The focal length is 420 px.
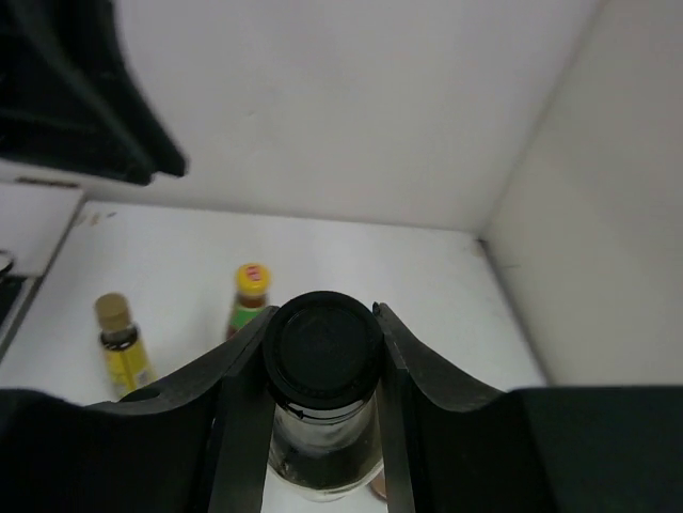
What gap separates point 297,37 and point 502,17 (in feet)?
0.925

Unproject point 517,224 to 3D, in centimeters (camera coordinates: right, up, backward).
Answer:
(30.0, 6.0, -72.7)

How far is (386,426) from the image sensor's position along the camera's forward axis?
102 mm

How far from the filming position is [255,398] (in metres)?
0.098

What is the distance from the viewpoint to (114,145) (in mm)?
223

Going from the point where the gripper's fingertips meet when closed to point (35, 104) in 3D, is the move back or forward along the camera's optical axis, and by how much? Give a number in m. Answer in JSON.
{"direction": "forward", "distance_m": 0.064}

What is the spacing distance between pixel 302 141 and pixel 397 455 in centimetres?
63.0

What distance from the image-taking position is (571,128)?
616 mm

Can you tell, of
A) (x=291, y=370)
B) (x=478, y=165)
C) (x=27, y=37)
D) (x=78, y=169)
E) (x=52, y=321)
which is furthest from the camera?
(x=478, y=165)

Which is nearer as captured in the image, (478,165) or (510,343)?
(510,343)

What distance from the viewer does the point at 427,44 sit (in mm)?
586

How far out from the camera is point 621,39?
53.8 centimetres

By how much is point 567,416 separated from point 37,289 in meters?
0.667

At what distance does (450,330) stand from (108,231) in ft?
1.780

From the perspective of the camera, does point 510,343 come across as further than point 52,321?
Yes

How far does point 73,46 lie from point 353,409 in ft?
0.828

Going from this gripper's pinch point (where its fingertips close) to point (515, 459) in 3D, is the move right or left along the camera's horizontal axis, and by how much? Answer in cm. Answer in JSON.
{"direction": "right", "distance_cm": 1.9}

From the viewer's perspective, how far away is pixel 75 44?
235 mm

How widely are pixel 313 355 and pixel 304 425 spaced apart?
0.026m

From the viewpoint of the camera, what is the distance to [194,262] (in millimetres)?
631

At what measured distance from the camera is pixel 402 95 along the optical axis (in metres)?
0.633

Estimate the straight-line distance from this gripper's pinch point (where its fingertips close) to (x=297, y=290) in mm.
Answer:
488

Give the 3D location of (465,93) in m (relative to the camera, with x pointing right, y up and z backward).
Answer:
(0.186, 0.253, -0.640)

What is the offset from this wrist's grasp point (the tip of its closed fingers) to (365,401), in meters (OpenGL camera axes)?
(0.011, -0.019, 0.034)

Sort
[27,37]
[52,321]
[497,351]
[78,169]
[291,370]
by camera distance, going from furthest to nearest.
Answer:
[497,351]
[52,321]
[78,169]
[27,37]
[291,370]

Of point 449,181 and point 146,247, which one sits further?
point 449,181

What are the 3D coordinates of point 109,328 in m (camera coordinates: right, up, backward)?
(-0.217, -0.064, -0.388)
